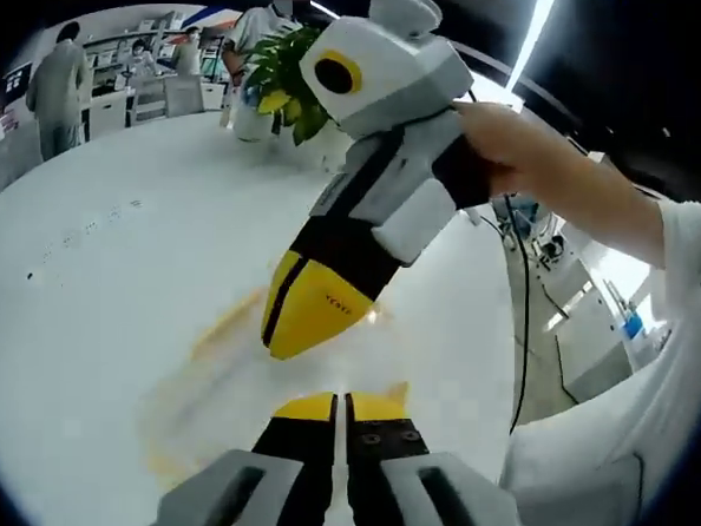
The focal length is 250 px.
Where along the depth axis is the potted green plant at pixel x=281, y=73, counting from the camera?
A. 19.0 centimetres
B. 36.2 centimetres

B

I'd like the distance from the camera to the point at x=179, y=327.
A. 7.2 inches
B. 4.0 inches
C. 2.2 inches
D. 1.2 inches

A

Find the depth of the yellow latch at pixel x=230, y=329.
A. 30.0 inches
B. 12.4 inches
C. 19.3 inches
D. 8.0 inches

D

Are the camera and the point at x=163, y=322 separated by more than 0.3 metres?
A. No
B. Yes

A

